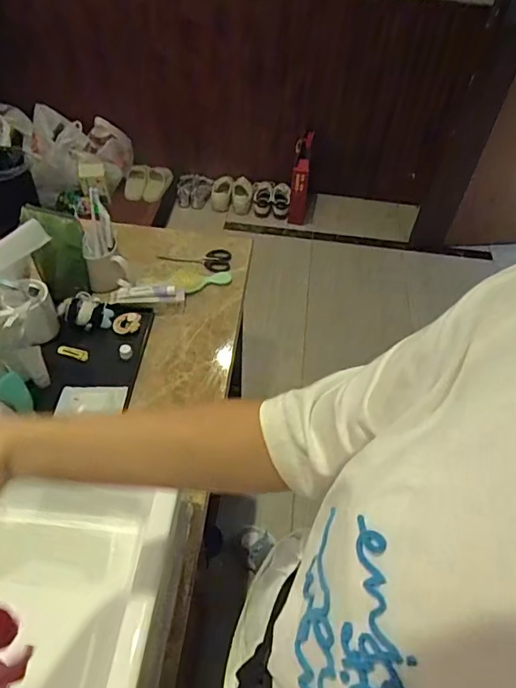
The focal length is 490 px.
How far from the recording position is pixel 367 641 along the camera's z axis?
22.3cm

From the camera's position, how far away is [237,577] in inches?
42.11

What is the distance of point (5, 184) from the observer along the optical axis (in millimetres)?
1779

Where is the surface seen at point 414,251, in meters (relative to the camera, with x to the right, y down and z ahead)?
(0.640, -0.379, 1.989)

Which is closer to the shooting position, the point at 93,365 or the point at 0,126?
the point at 93,365

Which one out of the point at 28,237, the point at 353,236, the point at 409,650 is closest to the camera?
the point at 409,650

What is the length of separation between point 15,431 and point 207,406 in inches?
5.10

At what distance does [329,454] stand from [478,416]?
0.121 meters

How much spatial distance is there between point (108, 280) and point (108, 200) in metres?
1.260

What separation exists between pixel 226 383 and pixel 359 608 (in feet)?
2.025

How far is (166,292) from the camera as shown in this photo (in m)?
0.917

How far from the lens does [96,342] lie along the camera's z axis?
0.846m

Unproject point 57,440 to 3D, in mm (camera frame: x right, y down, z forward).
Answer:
(-134, 65, 325)

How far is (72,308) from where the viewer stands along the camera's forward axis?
0.855 m

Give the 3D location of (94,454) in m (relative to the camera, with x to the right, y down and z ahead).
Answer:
(-0.113, 0.077, 0.337)

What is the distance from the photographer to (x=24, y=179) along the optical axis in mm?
1803

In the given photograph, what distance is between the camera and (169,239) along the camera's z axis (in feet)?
3.425

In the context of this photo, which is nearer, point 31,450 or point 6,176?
point 31,450

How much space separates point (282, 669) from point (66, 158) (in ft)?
6.843

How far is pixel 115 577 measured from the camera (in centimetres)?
59.1

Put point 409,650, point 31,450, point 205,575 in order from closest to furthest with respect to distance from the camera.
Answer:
point 409,650, point 31,450, point 205,575

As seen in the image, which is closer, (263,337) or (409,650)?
(409,650)

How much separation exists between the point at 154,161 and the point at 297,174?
38.42 inches
